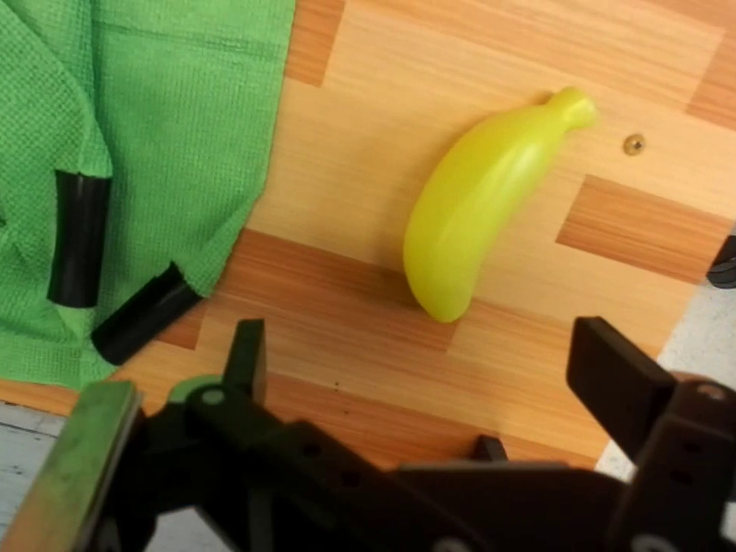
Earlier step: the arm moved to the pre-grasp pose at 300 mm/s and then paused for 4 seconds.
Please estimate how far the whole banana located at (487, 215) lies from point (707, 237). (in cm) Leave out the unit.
10.5
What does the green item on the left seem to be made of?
Woven fabric
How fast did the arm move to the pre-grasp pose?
300 mm/s
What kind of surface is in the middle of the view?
A wood-patterned tabletop
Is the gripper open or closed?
Open
